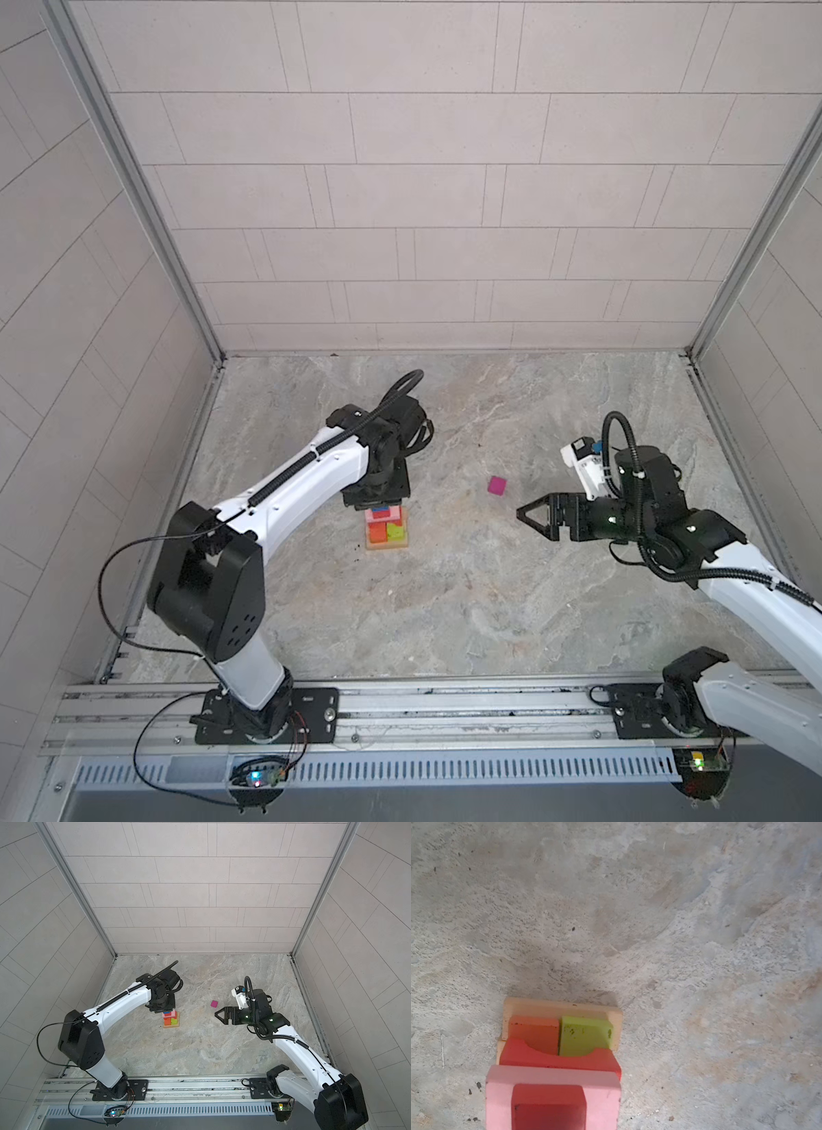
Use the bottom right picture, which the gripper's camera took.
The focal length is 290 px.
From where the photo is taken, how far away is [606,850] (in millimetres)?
184

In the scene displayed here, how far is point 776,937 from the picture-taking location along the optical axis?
21.4 cm

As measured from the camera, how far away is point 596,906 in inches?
7.35

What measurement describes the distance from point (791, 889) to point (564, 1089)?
0.587 feet

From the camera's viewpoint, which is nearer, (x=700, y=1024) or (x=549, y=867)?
(x=549, y=867)

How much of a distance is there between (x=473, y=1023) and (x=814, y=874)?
8.81 inches

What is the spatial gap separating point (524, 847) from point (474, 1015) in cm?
10.3

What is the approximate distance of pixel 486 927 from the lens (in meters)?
0.170

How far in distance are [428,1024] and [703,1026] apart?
185mm

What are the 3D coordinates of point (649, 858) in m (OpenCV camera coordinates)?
(0.016, -0.063, 0.190)

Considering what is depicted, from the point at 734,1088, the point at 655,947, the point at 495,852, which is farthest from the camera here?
the point at 734,1088

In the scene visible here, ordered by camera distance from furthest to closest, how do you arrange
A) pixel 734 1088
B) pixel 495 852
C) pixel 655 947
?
pixel 734 1088 > pixel 655 947 > pixel 495 852

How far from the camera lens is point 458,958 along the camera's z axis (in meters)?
0.168

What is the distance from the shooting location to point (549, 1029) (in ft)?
0.517

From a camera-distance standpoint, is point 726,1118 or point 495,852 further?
point 726,1118

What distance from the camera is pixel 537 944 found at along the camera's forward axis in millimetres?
179

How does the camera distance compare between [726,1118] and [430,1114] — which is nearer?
[430,1114]

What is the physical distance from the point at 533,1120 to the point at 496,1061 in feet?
0.300

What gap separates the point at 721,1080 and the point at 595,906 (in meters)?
0.143

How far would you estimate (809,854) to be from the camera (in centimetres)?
21.1

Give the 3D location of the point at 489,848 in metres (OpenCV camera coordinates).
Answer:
(-0.076, -0.071, 0.168)

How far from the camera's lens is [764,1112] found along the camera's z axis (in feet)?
0.761

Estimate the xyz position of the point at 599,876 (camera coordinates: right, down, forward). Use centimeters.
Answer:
(-1.3, -5.5, 18.5)
